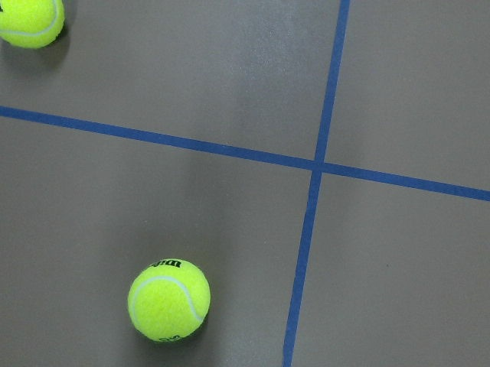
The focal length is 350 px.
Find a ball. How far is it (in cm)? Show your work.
Position in the image: (169, 297)
Edges: (127, 300), (210, 300)
Apparent size = 210 - 127 = 83 px
Actual size ≈ 6.8 cm
Depth = focal length · actual size / apparent size = 350 · 6.8 / 83 = 28.7 cm
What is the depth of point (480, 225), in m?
0.348
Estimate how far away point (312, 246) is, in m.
0.346
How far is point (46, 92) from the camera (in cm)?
35.9
